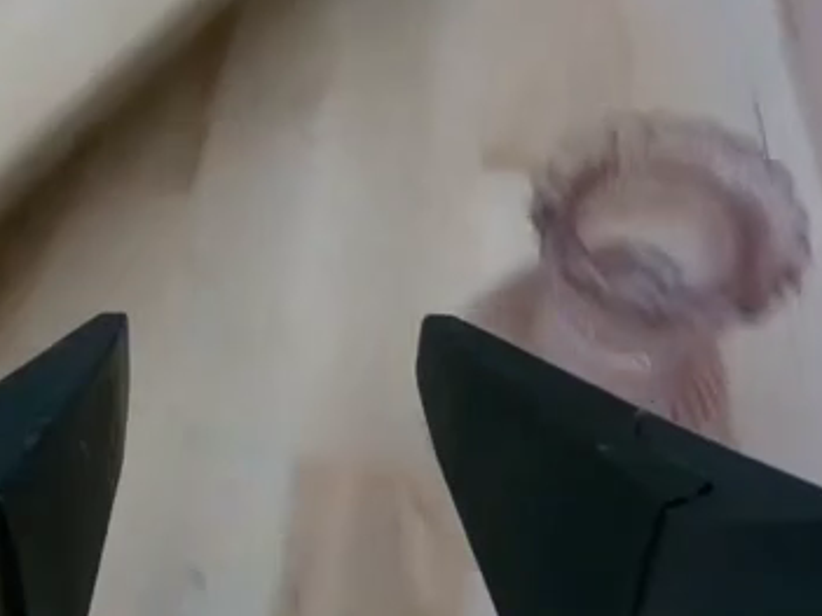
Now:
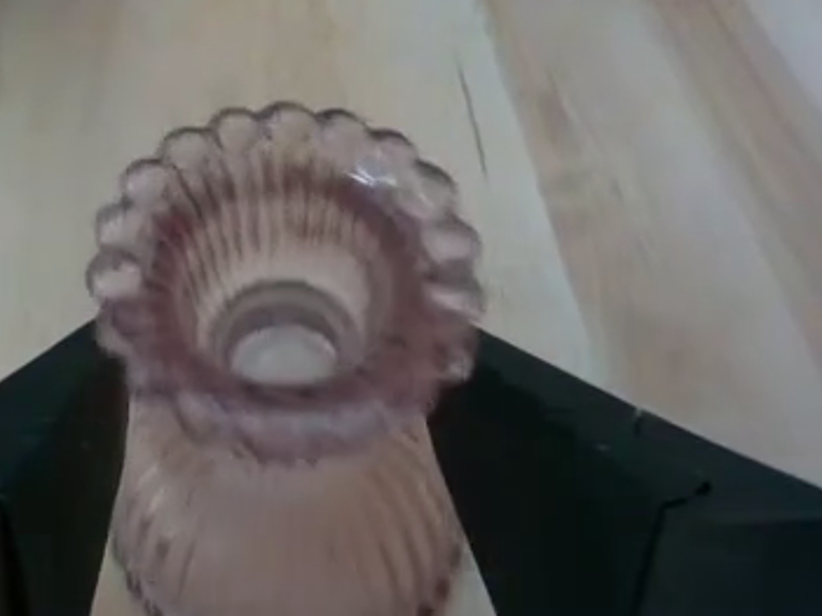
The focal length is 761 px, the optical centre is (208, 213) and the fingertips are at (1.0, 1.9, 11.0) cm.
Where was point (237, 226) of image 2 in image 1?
[614, 195]
